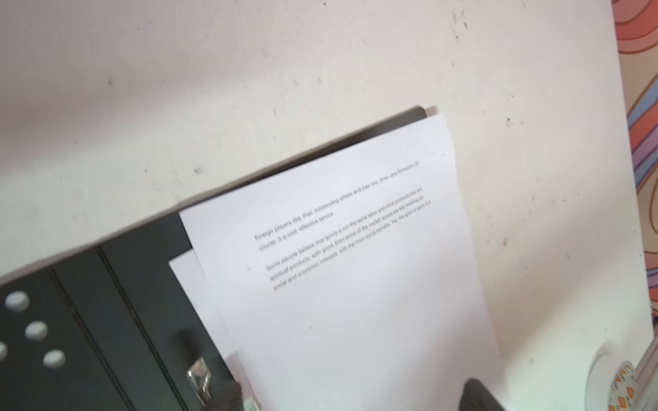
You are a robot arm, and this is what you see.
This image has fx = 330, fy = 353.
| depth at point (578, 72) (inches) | 15.3 |
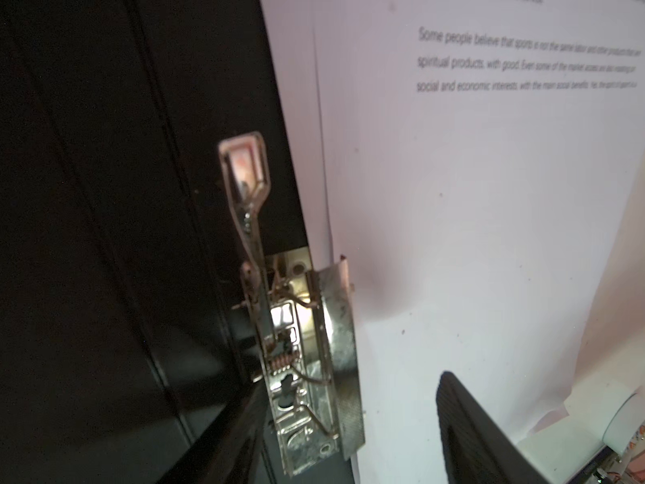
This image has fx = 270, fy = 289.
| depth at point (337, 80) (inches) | 2.9 |
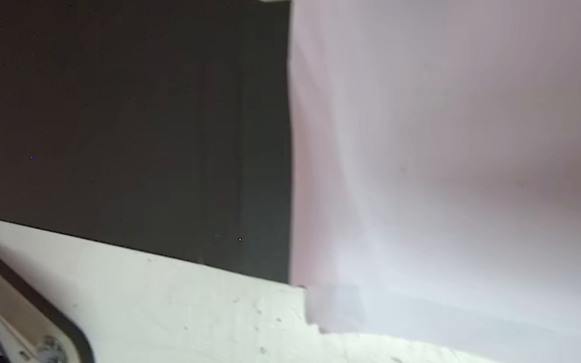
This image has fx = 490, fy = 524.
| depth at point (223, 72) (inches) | 8.0 |
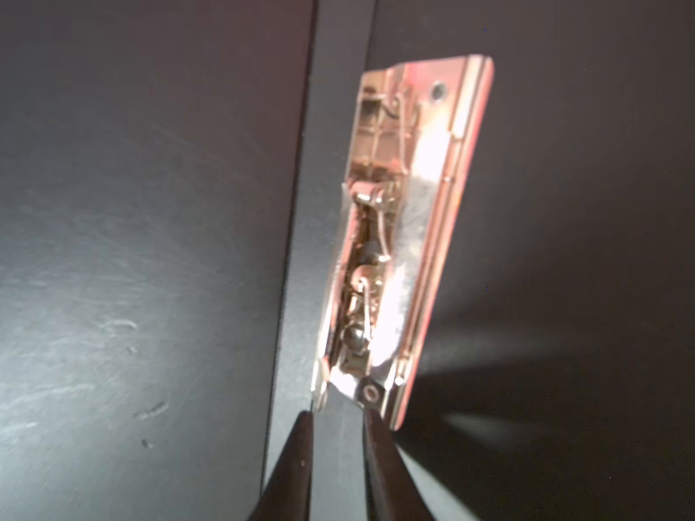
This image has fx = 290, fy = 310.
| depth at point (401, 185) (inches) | 3.4 |
